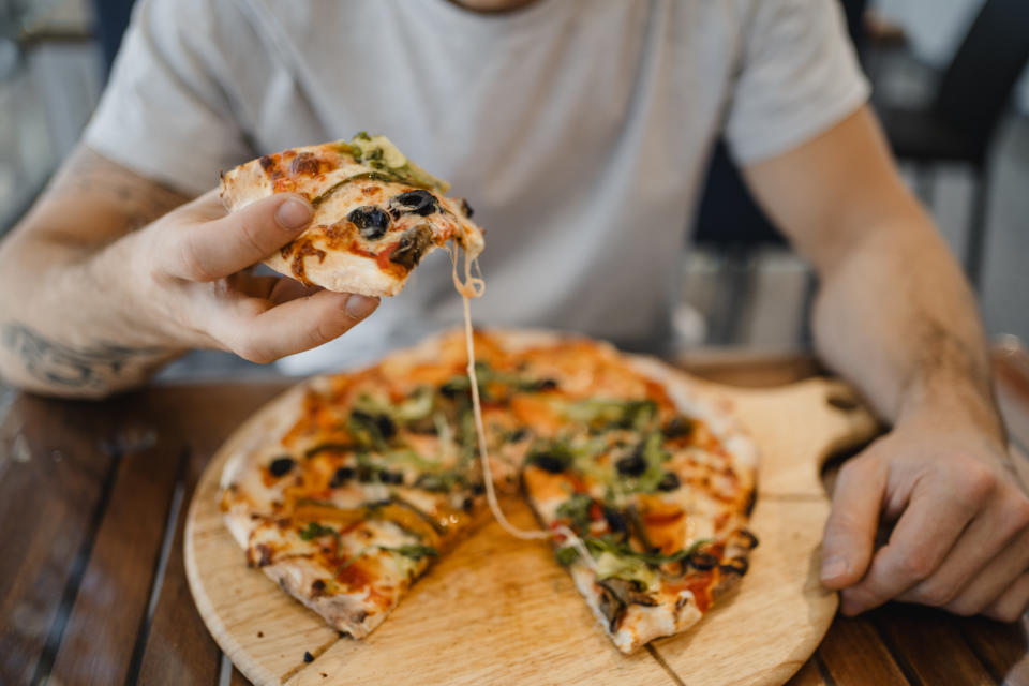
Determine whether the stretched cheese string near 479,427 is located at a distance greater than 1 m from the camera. Nope.
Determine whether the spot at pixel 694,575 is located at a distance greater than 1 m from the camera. Nope.
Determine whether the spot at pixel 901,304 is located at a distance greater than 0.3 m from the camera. Yep.
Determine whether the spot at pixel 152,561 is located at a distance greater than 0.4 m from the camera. Yep.
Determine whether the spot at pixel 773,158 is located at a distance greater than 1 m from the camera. Nope.
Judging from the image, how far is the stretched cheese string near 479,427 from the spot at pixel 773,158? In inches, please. They're about 11.9 in apart.
